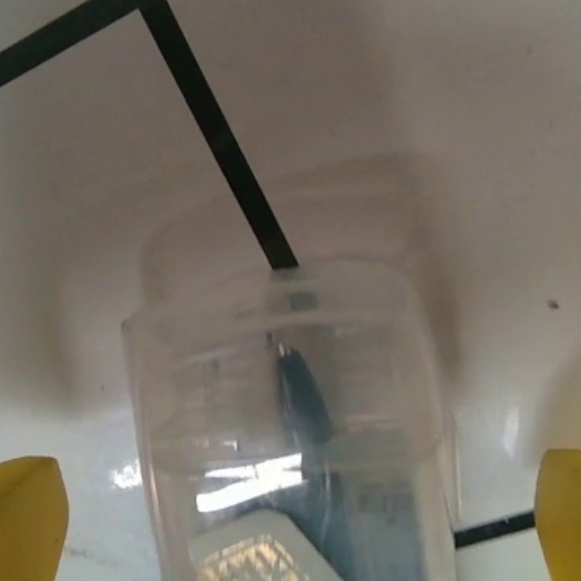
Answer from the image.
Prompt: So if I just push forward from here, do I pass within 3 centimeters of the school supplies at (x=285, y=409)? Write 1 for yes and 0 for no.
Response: 1

